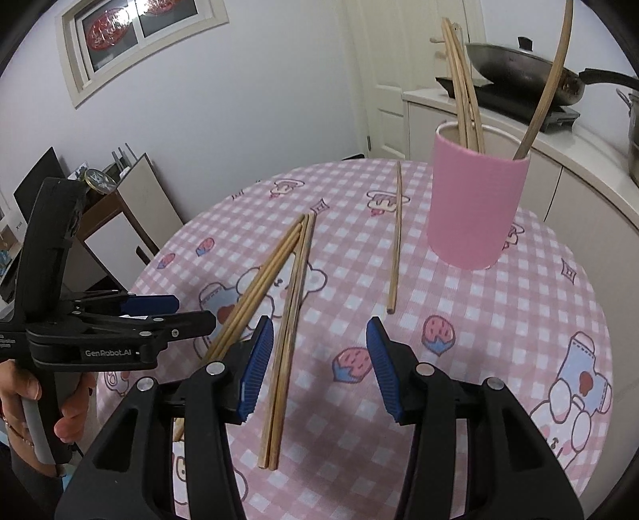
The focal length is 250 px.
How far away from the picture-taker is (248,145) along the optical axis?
1376 mm

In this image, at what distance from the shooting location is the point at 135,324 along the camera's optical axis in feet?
0.358

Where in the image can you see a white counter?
(559, 140)

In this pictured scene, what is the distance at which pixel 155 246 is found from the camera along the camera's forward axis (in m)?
0.912

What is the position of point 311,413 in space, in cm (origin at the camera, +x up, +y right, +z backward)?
(-10.1, -0.5, -14.2)

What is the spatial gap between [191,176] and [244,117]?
0.488 metres

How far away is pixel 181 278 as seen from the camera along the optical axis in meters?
0.261

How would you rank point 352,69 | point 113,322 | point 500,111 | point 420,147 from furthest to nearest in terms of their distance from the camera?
1. point 352,69
2. point 420,147
3. point 500,111
4. point 113,322

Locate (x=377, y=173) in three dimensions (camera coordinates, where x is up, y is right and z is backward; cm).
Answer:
(12.3, 8.4, -32.7)

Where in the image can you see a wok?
(519, 68)

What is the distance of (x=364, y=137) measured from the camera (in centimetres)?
156.4

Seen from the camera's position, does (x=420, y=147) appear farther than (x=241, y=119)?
No

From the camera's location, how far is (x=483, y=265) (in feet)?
0.608

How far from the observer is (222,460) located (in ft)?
0.133

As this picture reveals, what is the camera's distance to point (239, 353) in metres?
0.088

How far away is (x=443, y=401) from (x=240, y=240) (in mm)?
268

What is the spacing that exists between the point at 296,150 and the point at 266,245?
1.447 m

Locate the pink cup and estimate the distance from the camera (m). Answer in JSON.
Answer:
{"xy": [475, 200], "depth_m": 0.146}

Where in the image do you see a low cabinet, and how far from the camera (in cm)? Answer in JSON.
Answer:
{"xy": [120, 216], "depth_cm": 73.1}

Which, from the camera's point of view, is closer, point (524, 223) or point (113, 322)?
point (113, 322)

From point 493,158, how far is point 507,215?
54mm
